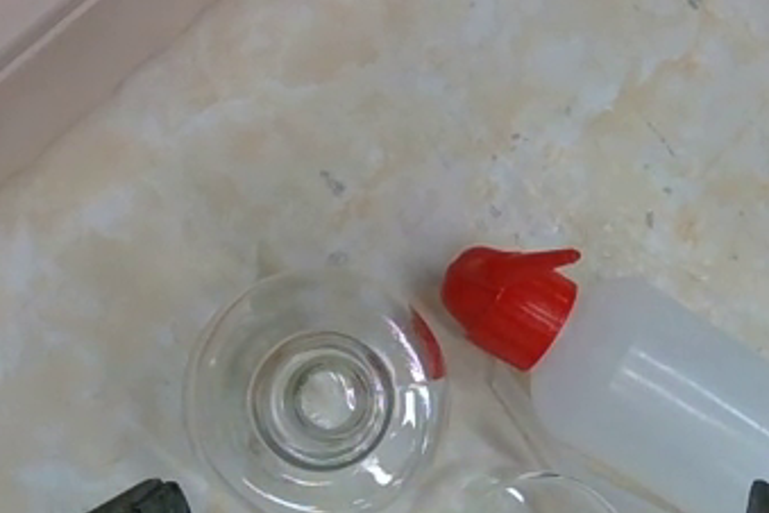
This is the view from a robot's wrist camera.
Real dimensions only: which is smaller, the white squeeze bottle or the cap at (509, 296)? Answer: cap
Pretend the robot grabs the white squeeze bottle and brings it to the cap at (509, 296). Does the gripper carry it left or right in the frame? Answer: left
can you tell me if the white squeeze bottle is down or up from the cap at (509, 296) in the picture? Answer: down
